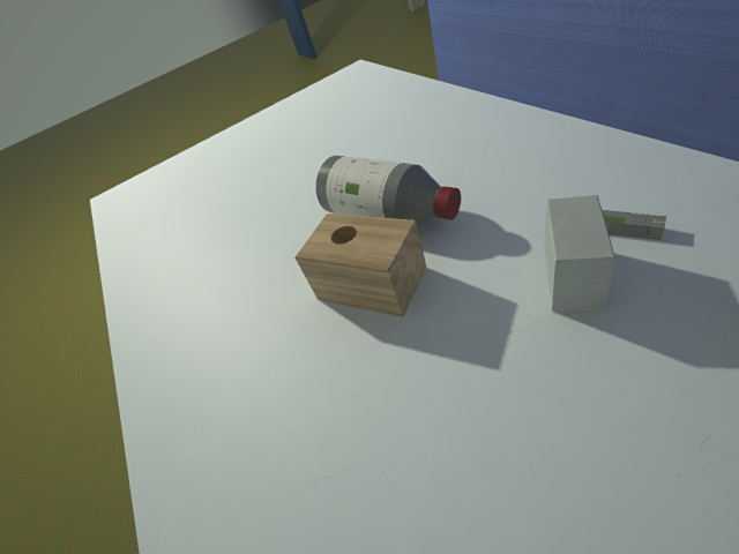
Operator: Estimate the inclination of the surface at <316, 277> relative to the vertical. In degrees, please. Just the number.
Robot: 0
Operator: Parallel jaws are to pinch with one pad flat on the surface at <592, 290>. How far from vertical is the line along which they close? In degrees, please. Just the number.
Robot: 90
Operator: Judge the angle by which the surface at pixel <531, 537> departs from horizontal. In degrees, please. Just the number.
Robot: 0
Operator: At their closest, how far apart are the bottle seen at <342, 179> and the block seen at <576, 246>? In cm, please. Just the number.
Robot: 8
